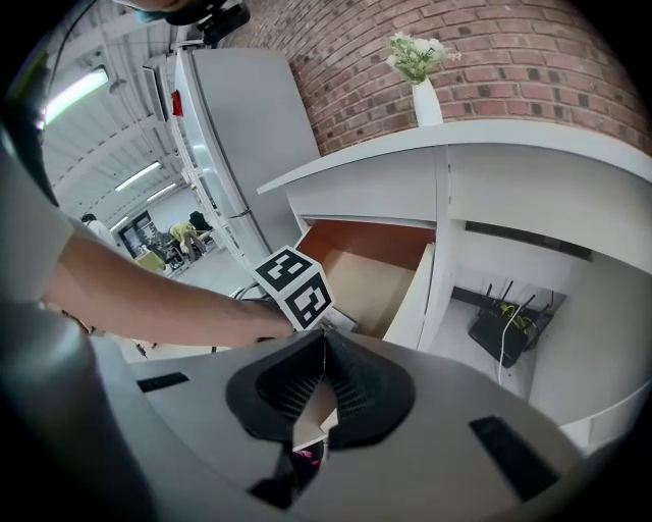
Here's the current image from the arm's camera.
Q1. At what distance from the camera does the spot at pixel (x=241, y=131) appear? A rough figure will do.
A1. The depth is 0.48 m.

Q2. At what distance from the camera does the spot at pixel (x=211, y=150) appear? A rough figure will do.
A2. The depth is 0.43 m.

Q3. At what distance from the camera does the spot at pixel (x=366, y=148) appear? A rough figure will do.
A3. The depth is 0.10 m.

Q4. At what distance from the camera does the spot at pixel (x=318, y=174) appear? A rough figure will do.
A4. The depth is 0.23 m.

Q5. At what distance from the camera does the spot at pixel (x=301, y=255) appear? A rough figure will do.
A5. The depth is 0.20 m.

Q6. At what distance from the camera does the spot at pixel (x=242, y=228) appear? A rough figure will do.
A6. The depth is 0.64 m.

